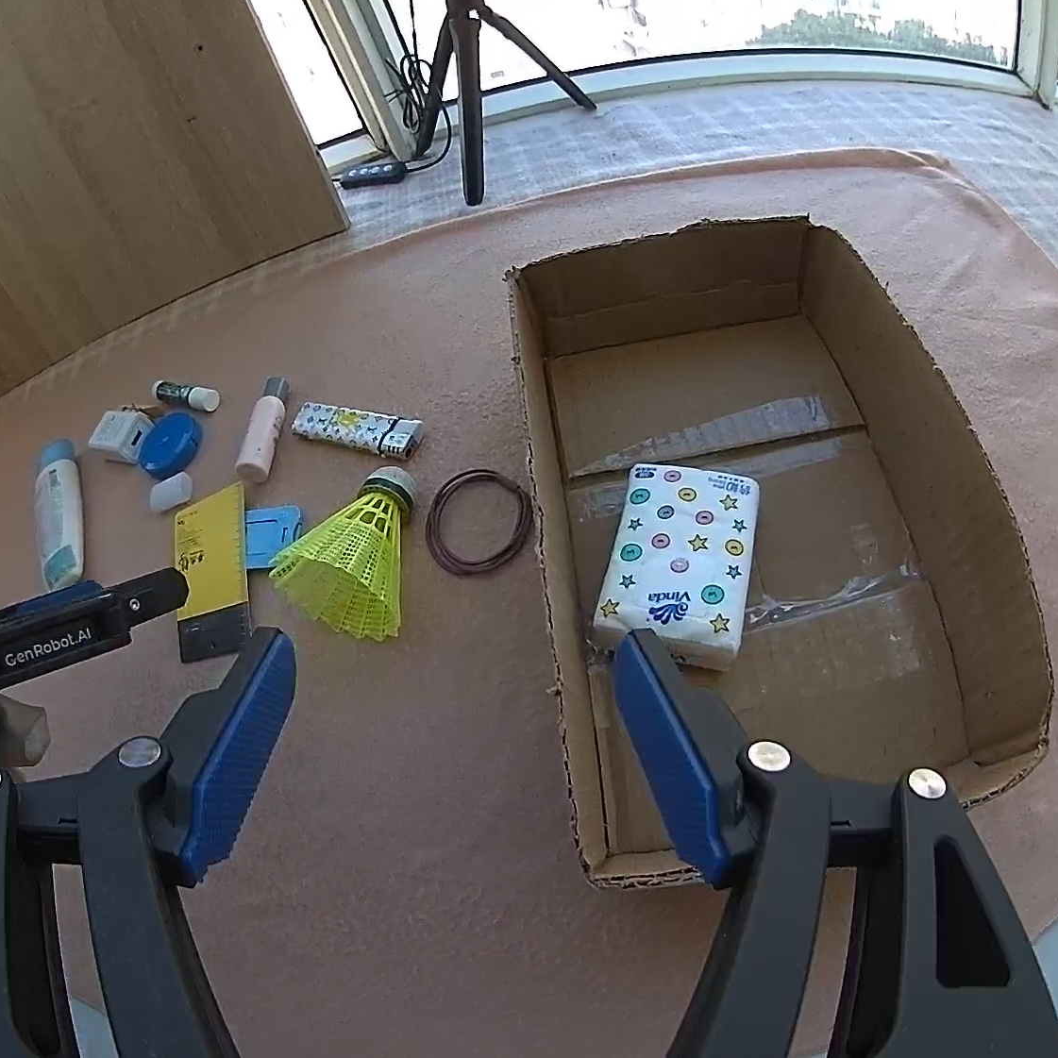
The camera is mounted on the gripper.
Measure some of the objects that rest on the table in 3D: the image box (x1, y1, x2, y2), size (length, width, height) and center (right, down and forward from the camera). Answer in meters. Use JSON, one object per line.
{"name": "yellow shuttlecock", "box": [270, 466, 416, 641], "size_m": [0.077, 0.053, 0.053], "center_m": [-0.066, 0.010, 0.246]}

